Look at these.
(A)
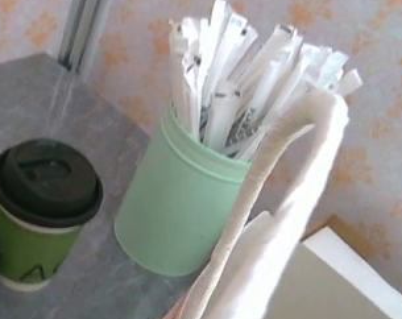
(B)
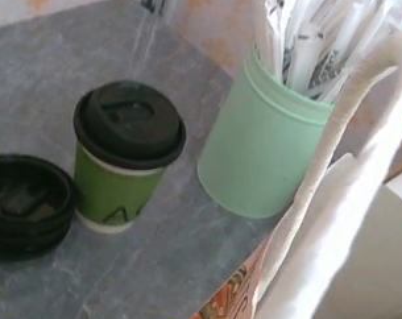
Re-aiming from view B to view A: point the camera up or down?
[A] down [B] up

[B]

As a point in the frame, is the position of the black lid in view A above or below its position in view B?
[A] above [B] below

[B]

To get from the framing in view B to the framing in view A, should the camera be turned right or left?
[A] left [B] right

[B]

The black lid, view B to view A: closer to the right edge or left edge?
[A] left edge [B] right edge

[A]

